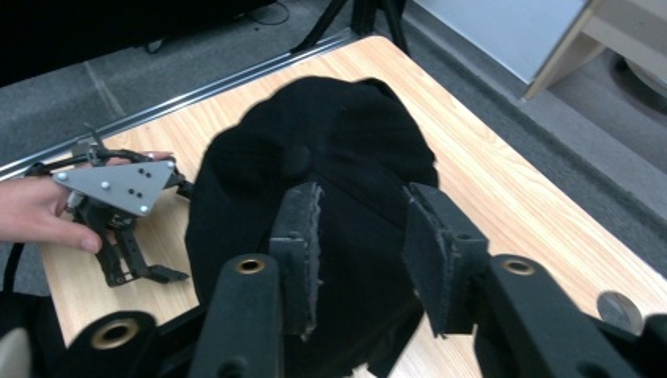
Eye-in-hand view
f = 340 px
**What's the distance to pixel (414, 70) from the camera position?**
589mm from the camera.

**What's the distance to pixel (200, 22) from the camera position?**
1436mm from the camera.

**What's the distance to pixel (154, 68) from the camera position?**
1414mm from the camera.

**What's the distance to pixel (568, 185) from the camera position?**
1231mm from the camera.

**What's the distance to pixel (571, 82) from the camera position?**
1518mm from the camera.

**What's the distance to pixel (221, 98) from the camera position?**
524mm from the camera.

